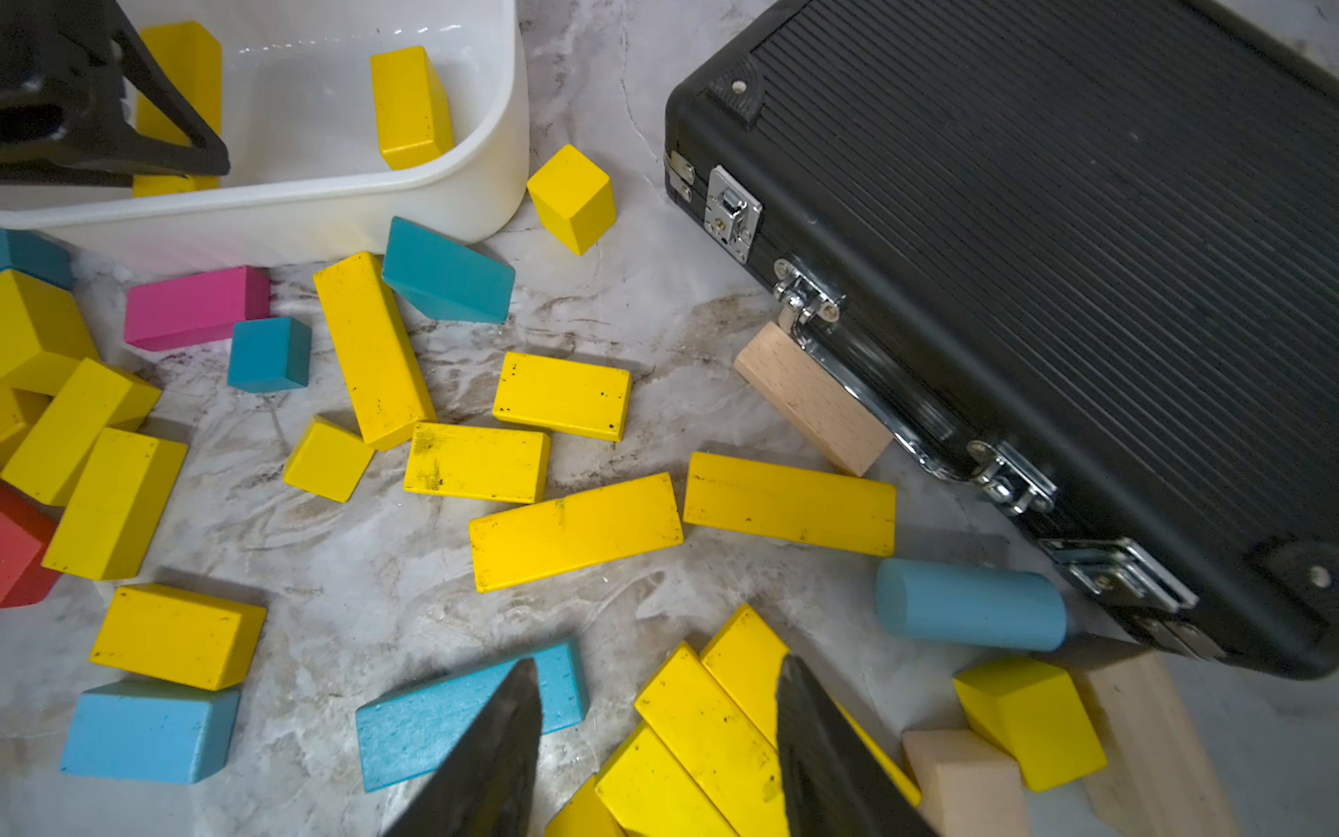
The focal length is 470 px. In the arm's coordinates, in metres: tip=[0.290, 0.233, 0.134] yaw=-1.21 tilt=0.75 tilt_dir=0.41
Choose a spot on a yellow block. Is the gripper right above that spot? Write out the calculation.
Yellow block: pixel (383, 376)
Where the gripper would land: (675, 618)
Error right in the picture: about -0.136 m
Error up in the picture: about 0.099 m
Picture right, in the arm's axes = (cos(yaw), sin(yaw)) = (cos(-1.21), sin(-1.21)) = (0.353, -0.936)
Picture up, in the arm's axes = (-sin(yaw), cos(yaw)) = (0.936, 0.353)
Move = error right * picture right + error up * picture up = -0.136 * (0.353, -0.936) + 0.099 * (0.936, 0.353) = (0.045, 0.162) m
Goal = tip + move = (0.290, 0.233) + (0.045, 0.162) = (0.335, 0.395) m
Length of the move = sqrt(0.045^2 + 0.162^2) = 0.168 m
Lined up (within 0.02 m)? 0.168 >= 0.02, so no
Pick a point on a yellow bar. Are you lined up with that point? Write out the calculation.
Yellow bar: pixel (537, 542)
Where the gripper would land: (675, 618)
Error right in the picture: about -0.060 m
Error up in the picture: about 0.029 m
Picture right, in the arm's axes = (cos(yaw), sin(yaw)) = (cos(-1.21), sin(-1.21)) = (0.353, -0.936)
Picture up, in the arm's axes = (-sin(yaw), cos(yaw)) = (0.936, 0.353)
Move = error right * picture right + error up * picture up = -0.060 * (0.353, -0.936) + 0.029 * (0.936, 0.353) = (0.006, 0.066) m
Goal = tip + move = (0.290, 0.233) + (0.006, 0.066) = (0.296, 0.299) m
Length of the move = sqrt(0.006^2 + 0.066^2) = 0.066 m
Lined up (within 0.02 m)? 0.066 >= 0.02, so no
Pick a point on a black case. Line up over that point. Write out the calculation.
Black case: pixel (1025, 199)
Where the gripper would land: (675, 618)
Error right in the picture: about 0.138 m
Error up in the picture: about 0.148 m
Picture right, in the arm's axes = (cos(yaw), sin(yaw)) = (cos(-1.21), sin(-1.21)) = (0.353, -0.936)
Picture up, in the arm's axes = (-sin(yaw), cos(yaw)) = (0.936, 0.353)
Move = error right * picture right + error up * picture up = 0.138 * (0.353, -0.936) + 0.148 * (0.936, 0.353) = (0.187, -0.077) m
Goal = tip + move = (0.290, 0.233) + (0.187, -0.077) = (0.477, 0.156) m
Length of the move = sqrt(0.187^2 + (-0.077)^2) = 0.202 m
Lined up already (within 0.02 m)? 0.202 >= 0.02, so no
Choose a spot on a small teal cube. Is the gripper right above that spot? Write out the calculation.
Small teal cube: pixel (272, 344)
Where the gripper would land: (675, 618)
Error right in the picture: about -0.195 m
Error up in the picture: about 0.115 m
Picture right, in the arm's axes = (cos(yaw), sin(yaw)) = (cos(-1.21), sin(-1.21)) = (0.353, -0.936)
Picture up, in the arm's axes = (-sin(yaw), cos(yaw)) = (0.936, 0.353)
Move = error right * picture right + error up * picture up = -0.195 * (0.353, -0.936) + 0.115 * (0.936, 0.353) = (0.039, 0.223) m
Goal = tip + move = (0.290, 0.233) + (0.039, 0.223) = (0.329, 0.456) m
Length of the move = sqrt(0.039^2 + 0.223^2) = 0.226 m
Lined up (within 0.02 m)? 0.226 >= 0.02, so no
